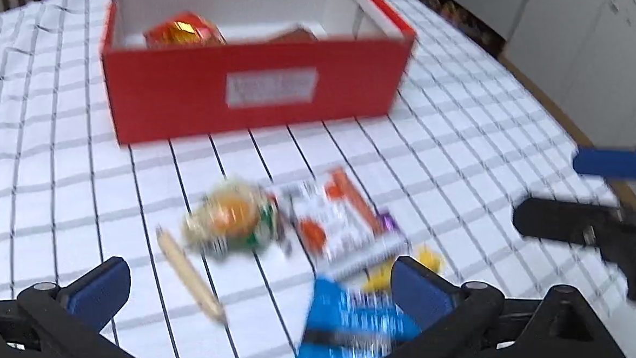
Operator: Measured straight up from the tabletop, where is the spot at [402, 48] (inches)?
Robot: 3.7 inches
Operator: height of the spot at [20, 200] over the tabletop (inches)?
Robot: 0.0 inches
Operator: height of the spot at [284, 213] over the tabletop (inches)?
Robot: 0.6 inches
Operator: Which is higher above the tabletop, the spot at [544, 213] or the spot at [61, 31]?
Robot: The spot at [544, 213]
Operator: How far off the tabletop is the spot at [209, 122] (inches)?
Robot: 0.8 inches
